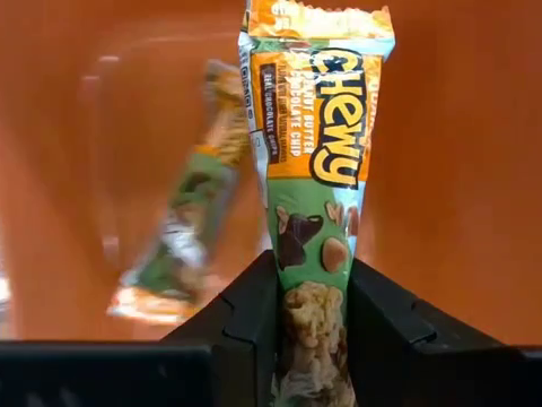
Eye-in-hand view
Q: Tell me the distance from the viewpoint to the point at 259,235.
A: about 0.210 m
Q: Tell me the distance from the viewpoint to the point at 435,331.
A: about 0.061 m
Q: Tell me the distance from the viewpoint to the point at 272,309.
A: about 0.076 m
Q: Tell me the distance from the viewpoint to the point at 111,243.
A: about 0.200 m
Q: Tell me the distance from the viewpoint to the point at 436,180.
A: about 0.166 m
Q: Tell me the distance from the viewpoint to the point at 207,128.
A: about 0.205 m
